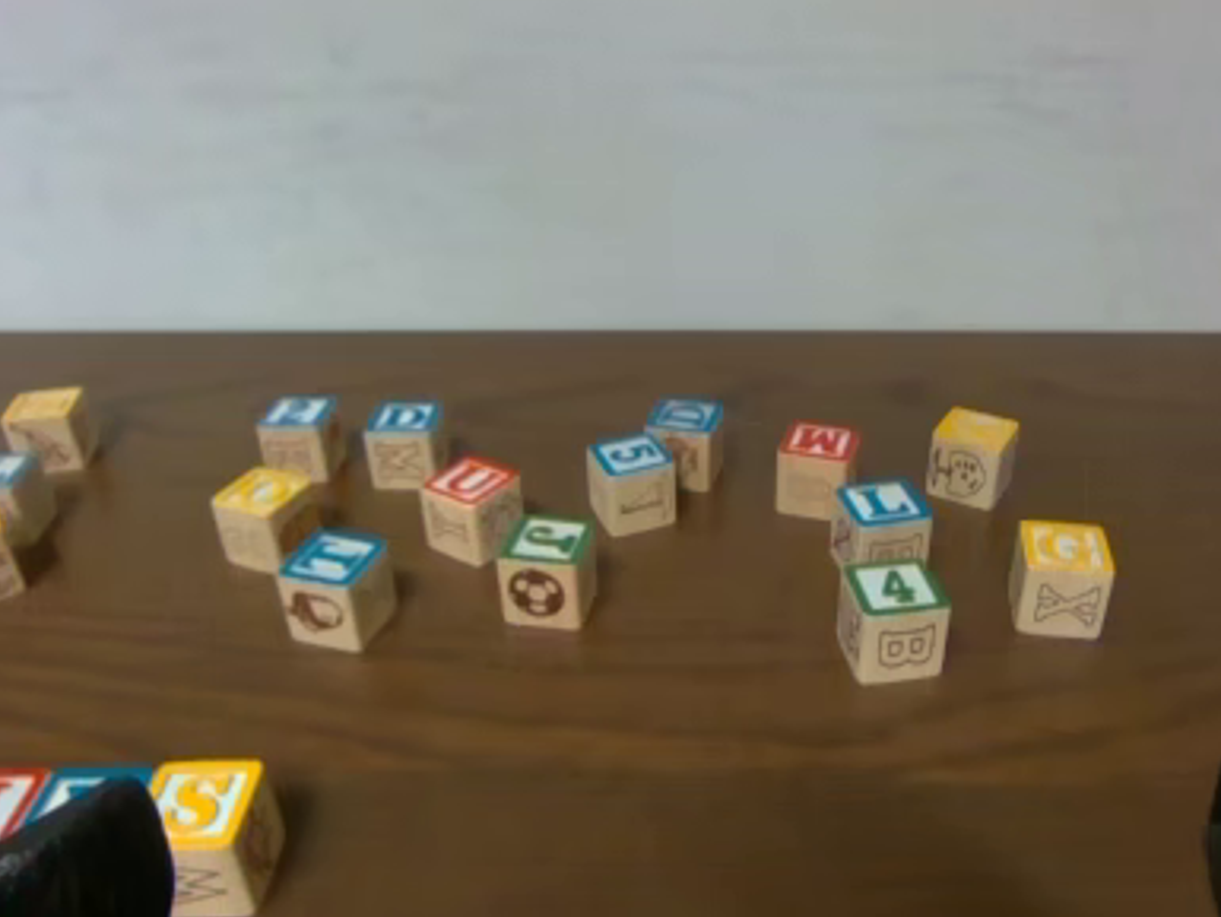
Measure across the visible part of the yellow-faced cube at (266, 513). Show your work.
Actual size ≈ 4.5 cm
Endpoints: (225, 555), (303, 476)
Size in pixels = √((303 − 225)² + (555 − 476)²) = 111 px
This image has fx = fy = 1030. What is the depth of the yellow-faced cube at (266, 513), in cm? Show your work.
Depth = focal length × actual size ÷ size in pixels = 1030 × 4.5 ÷ 111 = 41.8 cm
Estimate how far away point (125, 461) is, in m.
0.50
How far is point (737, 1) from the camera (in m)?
0.53
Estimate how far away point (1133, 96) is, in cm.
54.7
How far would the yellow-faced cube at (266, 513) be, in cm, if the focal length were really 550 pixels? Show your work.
Depth = focal length × actual size ÷ size in pixels = 550 × 4.5 ÷ 111 = 22.3 cm
